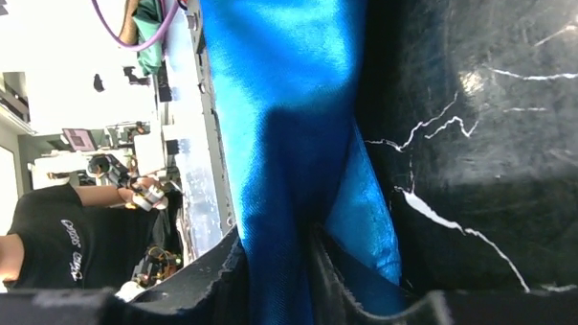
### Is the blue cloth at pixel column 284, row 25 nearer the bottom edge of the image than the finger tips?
No.

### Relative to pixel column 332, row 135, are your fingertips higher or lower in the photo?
Lower.

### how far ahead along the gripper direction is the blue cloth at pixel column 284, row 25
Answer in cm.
1.0cm.

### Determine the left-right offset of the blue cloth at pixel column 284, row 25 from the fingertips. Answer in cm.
0.2cm to the right.

